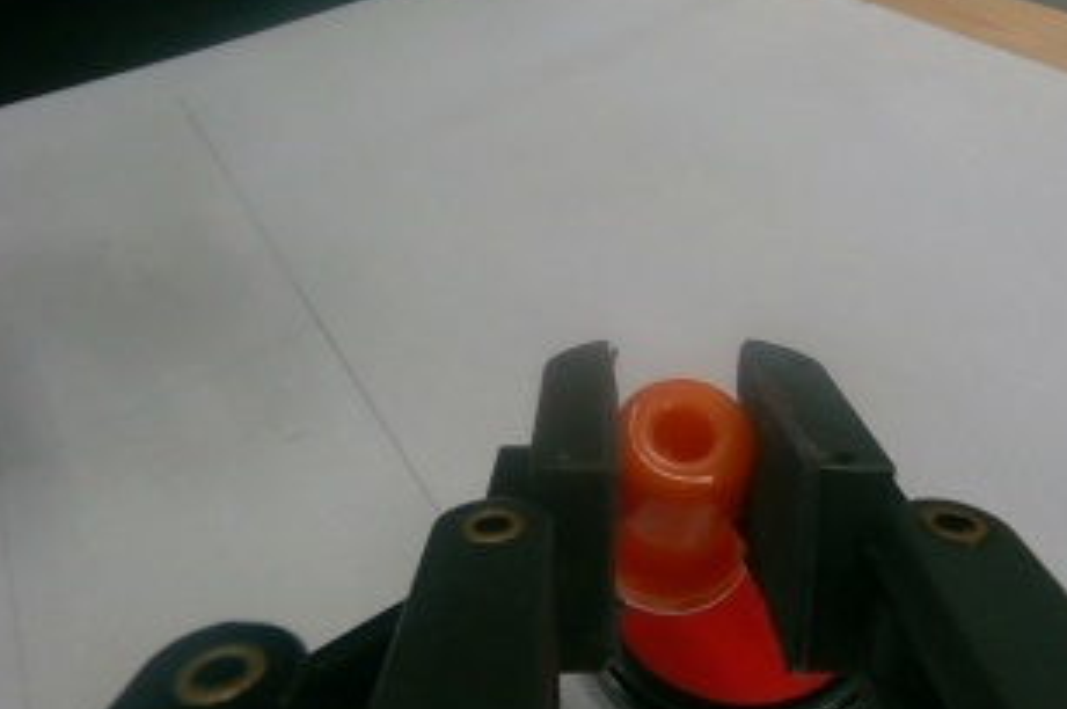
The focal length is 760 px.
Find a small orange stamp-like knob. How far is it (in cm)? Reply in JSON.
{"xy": [686, 443], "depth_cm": 9.6}
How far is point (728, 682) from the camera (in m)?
0.14
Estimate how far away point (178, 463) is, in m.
0.20
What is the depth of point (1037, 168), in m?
0.26
